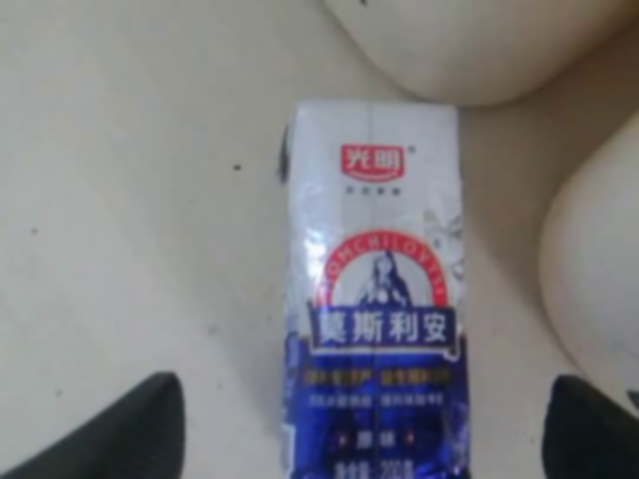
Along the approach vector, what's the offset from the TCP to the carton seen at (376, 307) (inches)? 1.3
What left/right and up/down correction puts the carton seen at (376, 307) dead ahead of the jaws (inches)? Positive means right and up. 0.0, 0.4
